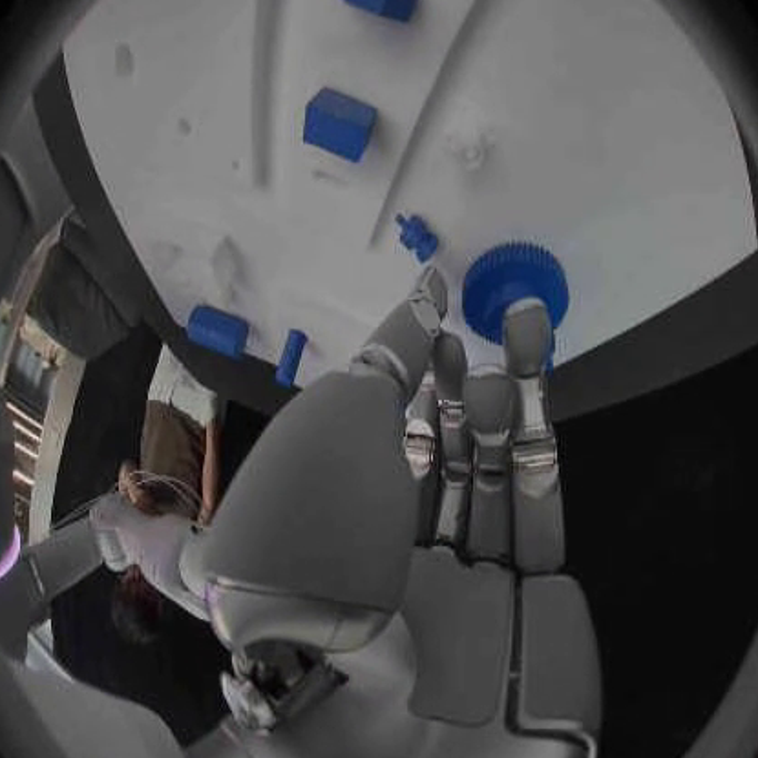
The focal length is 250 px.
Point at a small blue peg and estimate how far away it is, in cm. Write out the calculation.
Position in the image: (415, 236)
Endpoints: (397, 216), (433, 252)
Apparent size = √((433 - 397)² + (252 - 216)²) = 51 px
Physical size ≈ 2.2 cm
Distance = focal length · physical size / apparent size = 250 · 2.2 / 51 = 10.8 cm
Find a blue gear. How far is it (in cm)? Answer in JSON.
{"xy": [515, 289], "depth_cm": 10.7}
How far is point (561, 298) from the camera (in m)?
0.10
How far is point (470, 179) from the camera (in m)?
0.09
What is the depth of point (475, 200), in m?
0.09
